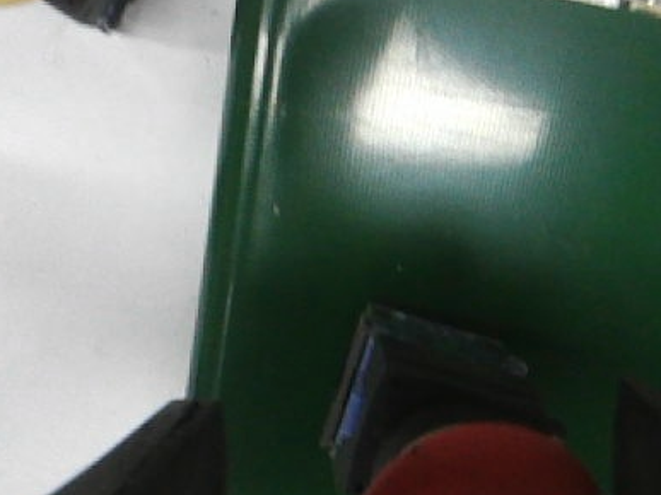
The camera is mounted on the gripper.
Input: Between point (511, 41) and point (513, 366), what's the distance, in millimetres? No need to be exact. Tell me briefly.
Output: Going straight from point (511, 41) to point (513, 366) covers 70 mm.
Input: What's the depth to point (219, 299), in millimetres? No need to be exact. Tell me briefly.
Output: The camera sees point (219, 299) at a depth of 189 mm.
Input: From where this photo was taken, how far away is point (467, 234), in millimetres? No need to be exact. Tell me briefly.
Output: In this image, the depth of point (467, 234) is roughly 185 mm.
